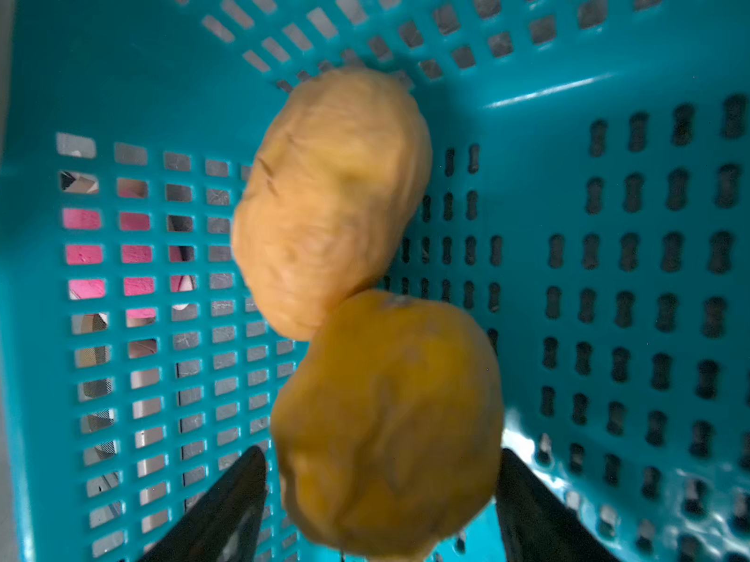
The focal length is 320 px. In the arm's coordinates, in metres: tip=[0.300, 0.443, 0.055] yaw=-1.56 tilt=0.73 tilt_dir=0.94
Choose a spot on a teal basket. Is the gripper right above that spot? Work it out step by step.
Teal basket: at (632, 221)
Where the gripper would land: (385, 461)
Error right in the image ≈ 0.059 m
Error up in the image ≈ 0.066 m
Image right, in the arm's axes = (cos(yaw), sin(yaw)) = (cos(-1.56), sin(-1.56)) = (0.011, -1.000)
Image up, in the arm's axes = (-sin(yaw), cos(yaw)) = (1.000, 0.011)
Move = error right × image right + error up × image up = 0.059 × (0.011, -1.000) + 0.066 × (1.000, 0.011) = (0.067, -0.058) m
Goal = tip + move = (0.300, 0.443) + (0.067, -0.058) = (0.367, 0.385) m
Distance to move = √(0.067² + (-0.058)²) = 0.089 m
Lined up (within 0.02 m)? 0.089 ≥ 0.02, so no
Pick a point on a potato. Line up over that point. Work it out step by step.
Potato: at (341, 166)
Where the gripper would land: (385, 461)
Error right in the image ≈ -0.005 m
Error up in the image ≈ 0.079 m
Image right, in the arm's axes = (cos(yaw), sin(yaw)) = (cos(-1.56), sin(-1.56)) = (0.011, -1.000)
Image up, in the arm's axes = (-sin(yaw), cos(yaw)) = (1.000, 0.011)
Move = error right × image right + error up × image up = -0.005 × (0.011, -1.000) + 0.079 × (1.000, 0.011) = (0.079, 0.006) m
Goal = tip + move = (0.300, 0.443) + (0.079, 0.006) = (0.379, 0.449) m
Distance to move = √(0.079² + 0.006²) = 0.079 m
Lined up to begin with (within 0.02 m)? 0.079 ≥ 0.02, so no
